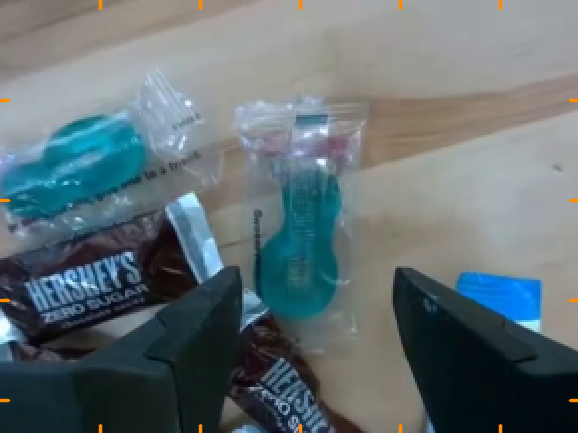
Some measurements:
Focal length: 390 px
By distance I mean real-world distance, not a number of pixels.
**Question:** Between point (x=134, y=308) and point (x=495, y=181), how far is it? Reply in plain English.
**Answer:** About 11.9 cm apart.

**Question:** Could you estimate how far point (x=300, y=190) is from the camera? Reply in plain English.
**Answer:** 12.2 cm.

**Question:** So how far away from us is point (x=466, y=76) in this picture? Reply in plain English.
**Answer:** 11.9 cm from the camera.

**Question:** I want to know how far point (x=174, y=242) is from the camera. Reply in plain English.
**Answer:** I'd estimate 11.6 cm.

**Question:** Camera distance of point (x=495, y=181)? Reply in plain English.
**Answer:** 12.1 cm from the camera.

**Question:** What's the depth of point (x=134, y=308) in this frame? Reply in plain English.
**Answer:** Looks like 12.0 cm.

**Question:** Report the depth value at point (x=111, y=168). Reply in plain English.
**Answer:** About 11.5 cm from the camera.

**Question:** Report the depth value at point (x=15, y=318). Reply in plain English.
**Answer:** Approximately 11.7 cm.

